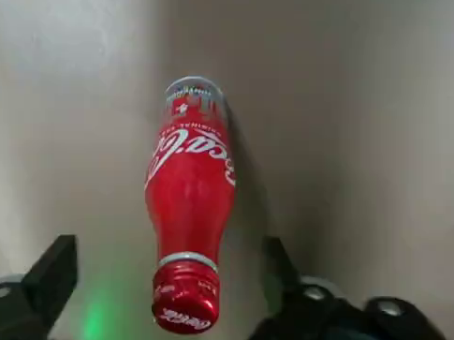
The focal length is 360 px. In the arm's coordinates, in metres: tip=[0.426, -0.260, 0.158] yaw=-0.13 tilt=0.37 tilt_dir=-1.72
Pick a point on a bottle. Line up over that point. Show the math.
Bottle: pixel (189, 190)
Spot straight below the gripper: (175, 207)
Offset right in the image ≈ 0.007 m
Offset up in the image ≈ 0.003 m
Image right, in the arm's axes = (cos(yaw), sin(yaw)) = (cos(-0.13), sin(-0.13)) = (0.992, -0.130)
Image up, in the arm's axes = (-sin(yaw), cos(yaw)) = (0.130, 0.992)
Move = offset right × image right + offset up × image up = 0.007 × (0.992, -0.130) + 0.003 × (0.130, 0.992) = (0.007, 0.002) m
New position = tip + move = (0.426, -0.260) + (0.007, 0.002) = (0.433, -0.258) m
Distance to move = √(0.007² + 0.002²) = 0.007 m
Lined up already (within 0.02 m)? 0.007 < 0.02, so yes
